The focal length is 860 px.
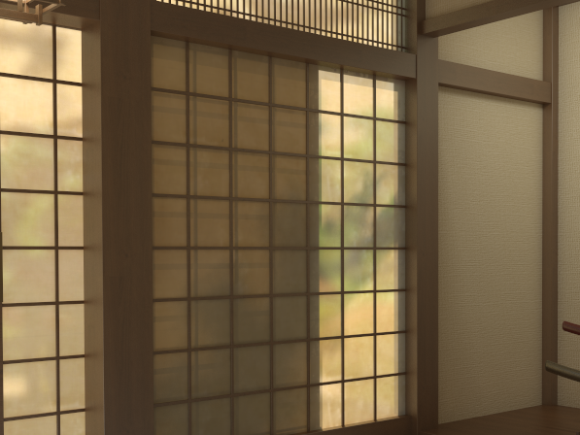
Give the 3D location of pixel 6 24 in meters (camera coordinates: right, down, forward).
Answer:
(-1.23, -0.83, 3.78)

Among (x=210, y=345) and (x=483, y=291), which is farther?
(x=483, y=291)

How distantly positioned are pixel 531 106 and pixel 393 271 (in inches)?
68.4

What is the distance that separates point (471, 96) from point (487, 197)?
66 centimetres

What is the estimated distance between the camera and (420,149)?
16.9 feet

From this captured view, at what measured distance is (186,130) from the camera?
4.22 meters

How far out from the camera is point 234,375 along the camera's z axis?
4.34m

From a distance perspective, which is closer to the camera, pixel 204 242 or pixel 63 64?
pixel 63 64

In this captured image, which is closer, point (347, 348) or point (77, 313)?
point (77, 313)

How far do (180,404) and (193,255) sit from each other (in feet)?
2.39

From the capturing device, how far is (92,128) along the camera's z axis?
12.8 ft

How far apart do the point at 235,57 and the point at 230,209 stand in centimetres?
77

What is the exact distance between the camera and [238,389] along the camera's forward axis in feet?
14.3

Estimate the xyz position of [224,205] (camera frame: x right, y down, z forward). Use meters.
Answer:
(-0.33, -0.06, 4.35)

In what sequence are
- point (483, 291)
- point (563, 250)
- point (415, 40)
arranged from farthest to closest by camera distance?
point (563, 250), point (483, 291), point (415, 40)

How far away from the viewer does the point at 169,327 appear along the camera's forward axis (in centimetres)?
411

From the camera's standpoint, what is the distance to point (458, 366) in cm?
542

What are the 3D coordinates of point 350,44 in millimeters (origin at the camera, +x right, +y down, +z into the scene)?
(330, -949, 4814)

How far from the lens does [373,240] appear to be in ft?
16.4

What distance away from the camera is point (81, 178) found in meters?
3.98

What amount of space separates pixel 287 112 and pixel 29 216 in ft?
4.94

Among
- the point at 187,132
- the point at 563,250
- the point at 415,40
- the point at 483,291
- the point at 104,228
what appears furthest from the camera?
the point at 563,250

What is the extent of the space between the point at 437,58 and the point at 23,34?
8.23ft
